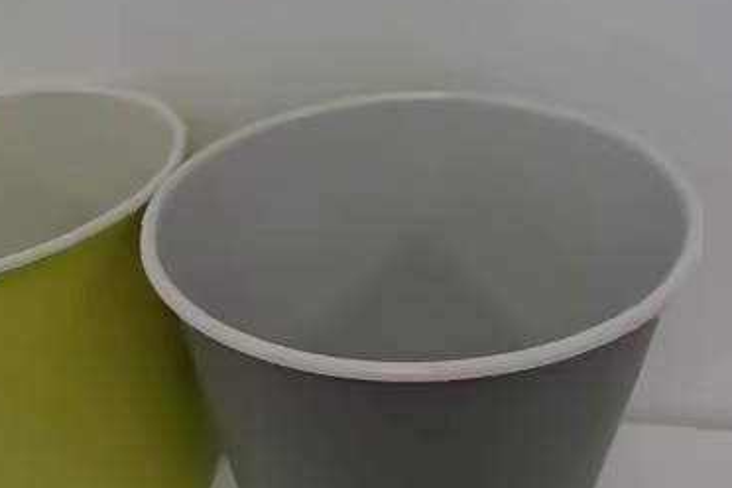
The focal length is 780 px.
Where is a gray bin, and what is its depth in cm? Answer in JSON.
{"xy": [416, 416], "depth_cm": 23.2}
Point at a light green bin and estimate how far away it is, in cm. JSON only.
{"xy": [0, 378], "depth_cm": 32.4}
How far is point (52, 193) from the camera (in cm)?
45.5
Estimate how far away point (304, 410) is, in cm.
24.4
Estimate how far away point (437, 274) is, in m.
0.415
